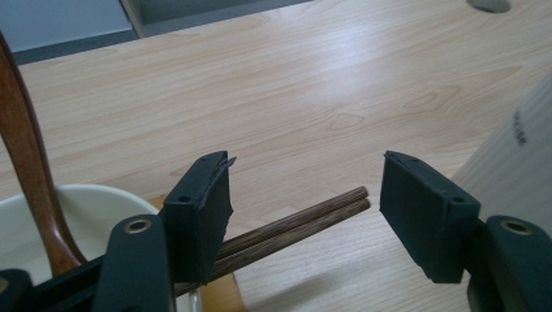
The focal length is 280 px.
What depth would a depth sensor at the camera report for point (393, 31)? Give it in centimetres.
30.1 centimetres
Please verify whether the lens is less than 9.1 centimetres from point (99, 242).
no
Depth estimate for point (199, 235), please. Give it in centimetres.
7.1 centimetres
distance from camera to point (470, 78)? Give it in centimetres.
25.6 centimetres
Taking 8 centimetres as the threshold, is point (35, 147) beyond it from the camera?
yes
